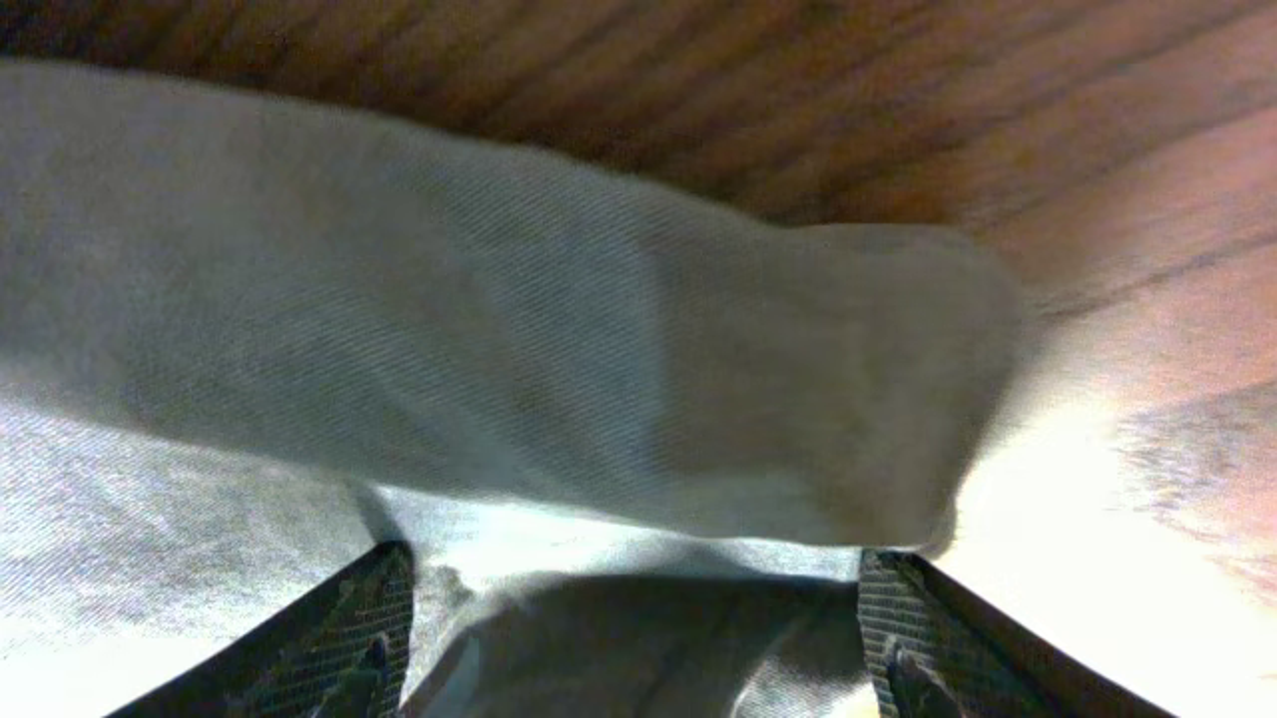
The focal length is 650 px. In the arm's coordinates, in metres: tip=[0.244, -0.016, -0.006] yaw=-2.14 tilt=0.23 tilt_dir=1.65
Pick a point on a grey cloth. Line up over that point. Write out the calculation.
Grey cloth: pixel (352, 312)
Going straight down, the gripper lands at: (634, 579)
Gap right in the picture ≈ -0.030 m
Gap up in the picture ≈ 0.046 m
Picture right, in the arm's axes = (cos(yaw), sin(yaw)) = (cos(-2.14), sin(-2.14)) = (-0.539, -0.842)
Picture up, in the arm's axes = (-sin(yaw), cos(yaw)) = (0.842, -0.539)
Move = gap right × picture right + gap up × picture up = -0.030 × (-0.539, -0.842) + 0.046 × (0.842, -0.539) = (0.055, 0.000) m
New position = tip + move = (0.244, -0.016) + (0.055, 0.000) = (0.299, -0.016) m
Distance to move = √(0.055² + 0.000²) = 0.055 m
Lined up before moving (within 0.02 m)? 0.055 ≥ 0.02, so no
